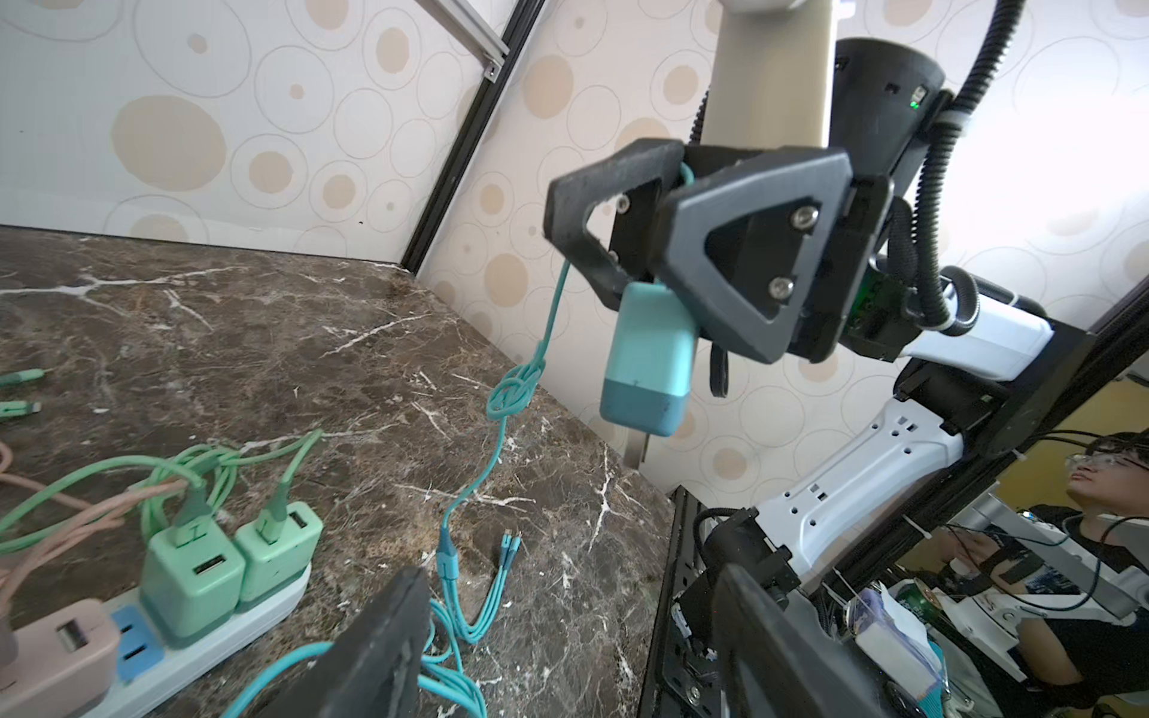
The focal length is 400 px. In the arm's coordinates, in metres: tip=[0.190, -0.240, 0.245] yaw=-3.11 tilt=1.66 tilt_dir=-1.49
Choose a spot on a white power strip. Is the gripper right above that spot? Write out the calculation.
White power strip: at (205, 647)
Where the gripper would land: below the picture
Gap right in the picture: about -0.095 m
Gap up in the picture: about 0.080 m
Picture right, in the arm's axes = (cos(yaw), sin(yaw)) = (cos(-3.11), sin(-3.11)) = (-1.000, -0.032)
Picture up, in the arm's axes = (-sin(yaw), cos(yaw)) = (0.032, -1.000)
Move = gap right * picture right + gap up * picture up = -0.095 * (-1.000, -0.032) + 0.080 * (0.032, -1.000) = (0.098, -0.077) m
New position = tip + move = (0.190, -0.240) + (0.098, -0.077) = (0.288, -0.317) m
Distance to move = sqrt(0.098^2 + (-0.077)^2) = 0.125 m
Lined up (within 0.02 m)? 0.125 >= 0.02, so no
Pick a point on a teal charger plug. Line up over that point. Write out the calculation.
Teal charger plug: at (647, 367)
Where the gripper would land: below the picture
Gap right in the picture: about 0.006 m
Gap up in the picture: about 0.050 m
Picture right, in the arm's axes = (cos(yaw), sin(yaw)) = (cos(-3.11), sin(-3.11)) = (-1.000, -0.032)
Picture up, in the arm's axes = (-sin(yaw), cos(yaw)) = (0.032, -1.000)
Move = gap right * picture right + gap up * picture up = 0.006 * (-1.000, -0.032) + 0.050 * (0.032, -1.000) = (-0.004, -0.050) m
New position = tip + move = (0.190, -0.240) + (-0.004, -0.050) = (0.186, -0.290) m
Distance to move = sqrt((-0.004)^2 + (-0.050)^2) = 0.050 m
Lined up before moving (within 0.02 m)? 0.050 >= 0.02, so no
